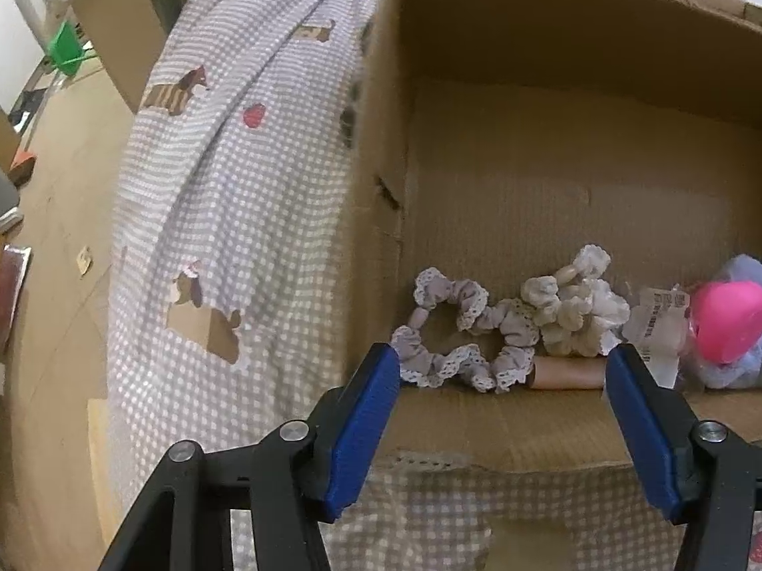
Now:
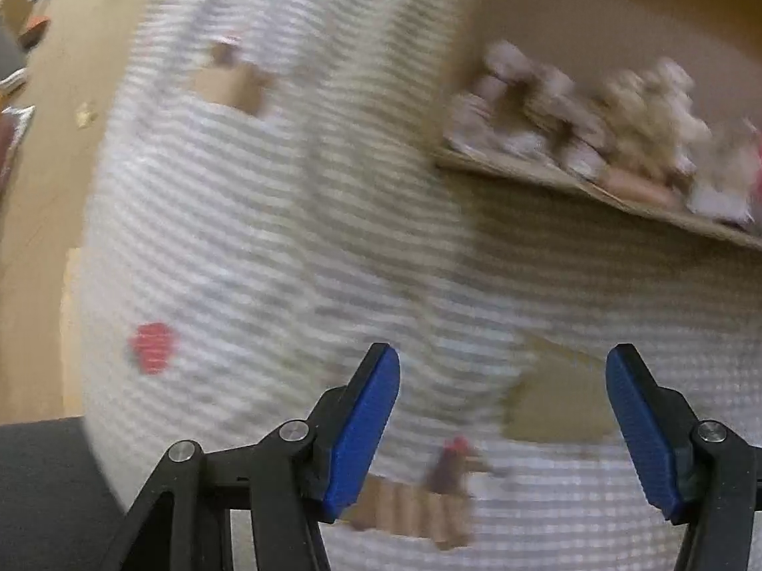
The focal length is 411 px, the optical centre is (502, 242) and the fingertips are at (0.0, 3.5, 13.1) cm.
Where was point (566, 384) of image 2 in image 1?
[527, 547]
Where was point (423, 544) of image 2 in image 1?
out of view
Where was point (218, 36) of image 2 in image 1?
[183, 266]
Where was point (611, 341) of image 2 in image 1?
[561, 510]
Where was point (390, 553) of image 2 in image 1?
out of view
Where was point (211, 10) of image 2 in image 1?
[172, 231]
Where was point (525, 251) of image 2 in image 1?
[471, 456]
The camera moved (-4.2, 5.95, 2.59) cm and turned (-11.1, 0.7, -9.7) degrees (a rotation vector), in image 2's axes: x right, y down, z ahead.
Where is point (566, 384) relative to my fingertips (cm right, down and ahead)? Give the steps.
In image 1: (527, 547)
Lens distortion: too large to triangulate
Depth by eye ~ 16.2 cm
Right of the camera ~ 2.6 cm
Down from the camera ~ 5.9 cm
From the fingertips = (right, down, depth) - fingertips = (2.6, 5.9, 16.2) - (0.0, 3.5, 13.1) = (2.6, 2.4, 3.1) cm
Is that point where the fingertips would close? no
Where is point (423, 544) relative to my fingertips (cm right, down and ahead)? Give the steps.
In image 1: out of view, so can't triangulate
Depth by eye ~ 12.4 cm
Right of the camera ~ -3.0 cm
Down from the camera ~ 11.6 cm
From the fingertips = (right, down, depth) - fingertips = (-3.0, 11.6, 12.4) - (0.0, 3.5, 13.1) = (-3.0, 8.1, -0.7) cm
Is that point where the fingertips would close? no
